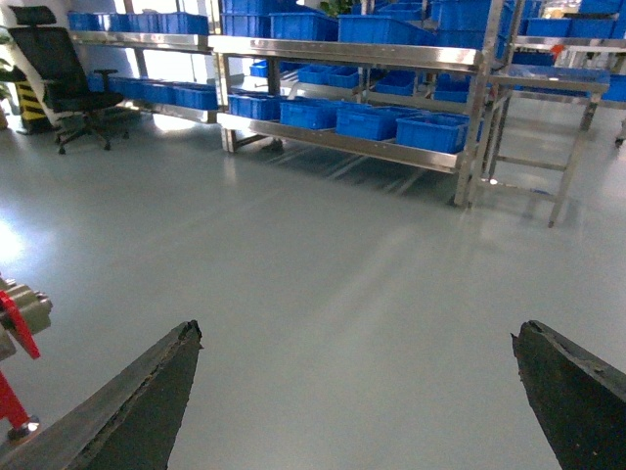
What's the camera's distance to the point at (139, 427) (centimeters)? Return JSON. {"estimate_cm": 7.2}
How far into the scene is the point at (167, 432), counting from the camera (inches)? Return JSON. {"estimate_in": 3.3}
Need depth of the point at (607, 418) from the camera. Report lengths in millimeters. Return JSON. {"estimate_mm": 72}
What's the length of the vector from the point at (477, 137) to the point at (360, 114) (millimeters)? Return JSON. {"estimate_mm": 744}
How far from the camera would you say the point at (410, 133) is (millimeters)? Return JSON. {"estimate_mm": 2310}
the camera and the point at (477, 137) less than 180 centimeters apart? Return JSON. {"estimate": false}
